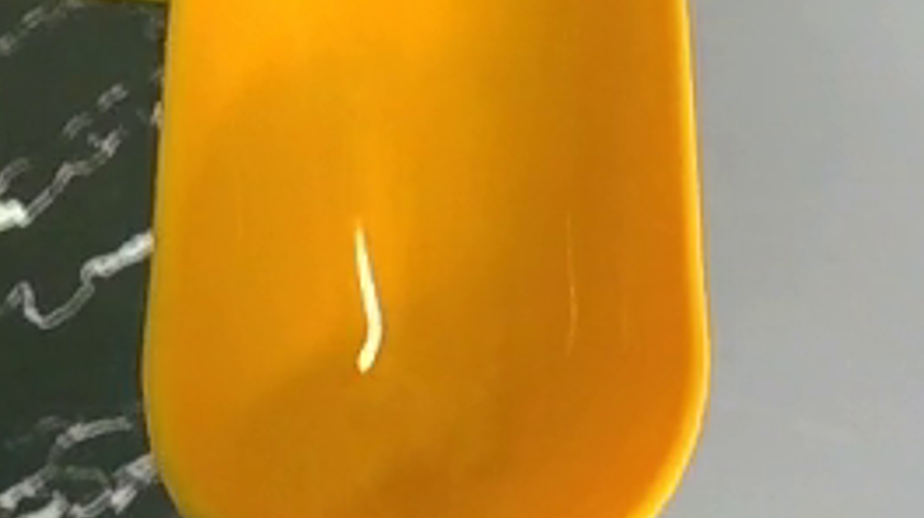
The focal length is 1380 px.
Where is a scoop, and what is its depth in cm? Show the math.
Position in the image: (428, 313)
Endpoints: (159, 462), (684, 462)
Apparent size = 684 − 159 = 525 px
Real size ≈ 4.7 cm
Depth = focal length × real size ÷ apparent size = 1380 × 4.7 ÷ 525 = 12.4 cm
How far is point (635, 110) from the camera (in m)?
0.13
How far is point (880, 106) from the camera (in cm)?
54.9
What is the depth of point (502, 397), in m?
0.12
